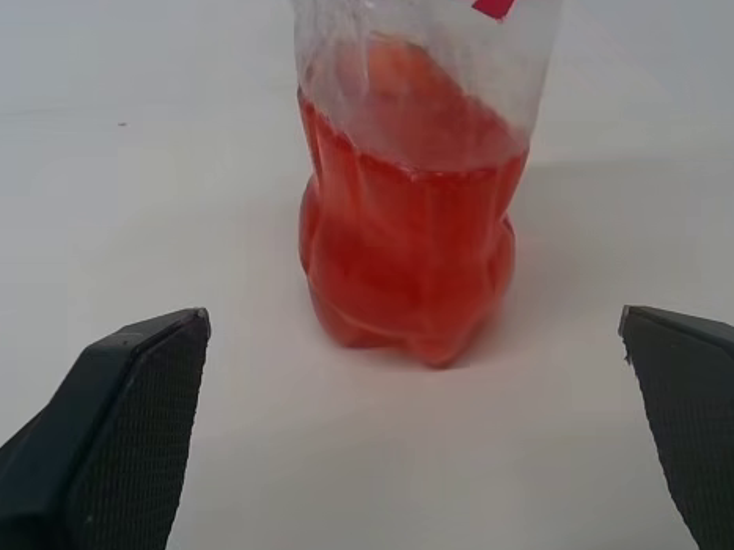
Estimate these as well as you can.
Q1. Quick one: depth of the spot at column 315, row 150 in centimetres?
A1. 15.8 cm

Q2. What depth would a depth sensor at the camera report for the spot at column 77, row 434 in centimetres?
A2. 6.3 cm

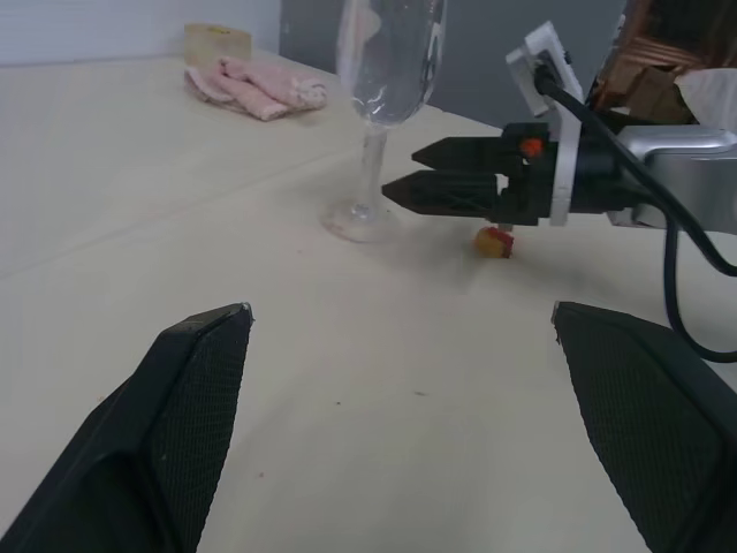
Q3. Quick one: depth of the spot at column 50, row 260 in centimetres?
A3. 27.3 cm

Q4. What depth would a depth sensor at the camera report for the spot at column 274, row 16 in centimetres?
A4. 82.1 cm

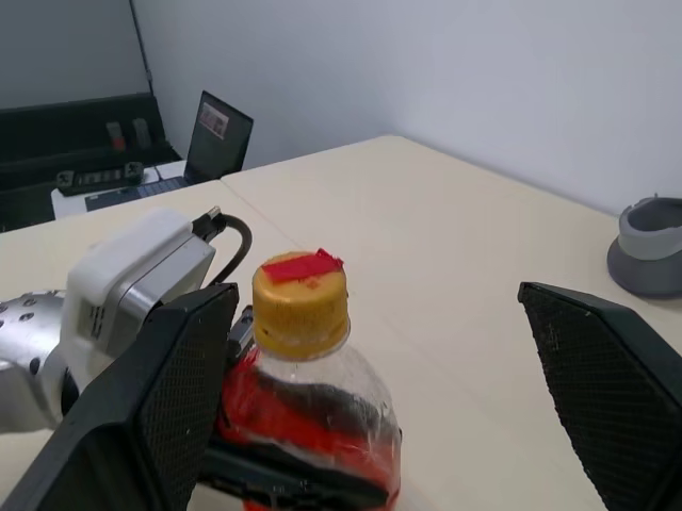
Q5. Quick one: depth of the spot at column 629, row 384 in centimetres?
A5. 6.6 cm

Q6. What depth would a depth sensor at the camera report for the spot at column 626, row 328 in centimetres?
A6. 7.2 cm

